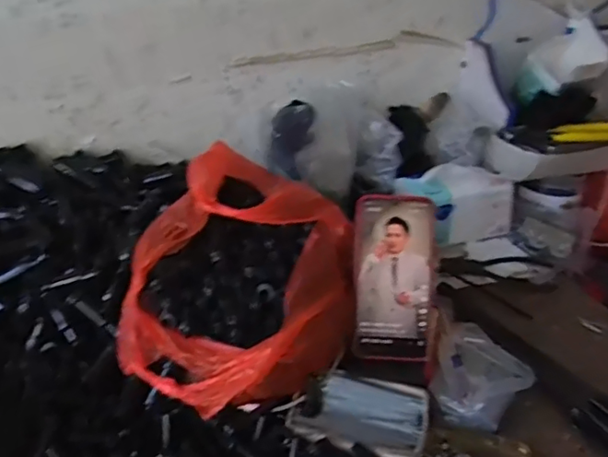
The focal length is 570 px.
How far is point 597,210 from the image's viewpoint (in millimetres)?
890

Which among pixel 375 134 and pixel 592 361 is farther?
pixel 375 134

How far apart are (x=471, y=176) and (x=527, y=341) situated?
0.238m

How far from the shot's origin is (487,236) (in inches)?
32.64

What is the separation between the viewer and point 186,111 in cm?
80.9

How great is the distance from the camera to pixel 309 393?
56.2cm

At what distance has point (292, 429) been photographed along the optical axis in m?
0.533

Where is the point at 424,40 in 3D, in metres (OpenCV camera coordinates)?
(0.188, -0.294, 0.895)

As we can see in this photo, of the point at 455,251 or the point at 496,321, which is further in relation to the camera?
the point at 455,251

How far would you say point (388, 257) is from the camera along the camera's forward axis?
0.578 m

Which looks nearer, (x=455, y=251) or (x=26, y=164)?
(x=26, y=164)

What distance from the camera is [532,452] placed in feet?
1.837

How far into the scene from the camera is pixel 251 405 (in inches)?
21.80

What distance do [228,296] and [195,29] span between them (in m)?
0.388

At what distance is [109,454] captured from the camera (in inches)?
19.55

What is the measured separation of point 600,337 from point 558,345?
0.055m

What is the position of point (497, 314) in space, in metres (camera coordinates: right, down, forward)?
(0.250, 0.111, 0.739)

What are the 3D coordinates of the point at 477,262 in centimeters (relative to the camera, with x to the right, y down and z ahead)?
(24.3, 4.7, 80.1)

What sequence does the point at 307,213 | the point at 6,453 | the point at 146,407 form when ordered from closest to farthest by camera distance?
the point at 6,453 → the point at 146,407 → the point at 307,213

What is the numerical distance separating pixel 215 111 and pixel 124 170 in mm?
152

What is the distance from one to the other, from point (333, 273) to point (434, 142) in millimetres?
371

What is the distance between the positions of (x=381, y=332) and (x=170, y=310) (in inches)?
8.22

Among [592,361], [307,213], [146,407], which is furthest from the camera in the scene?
[592,361]
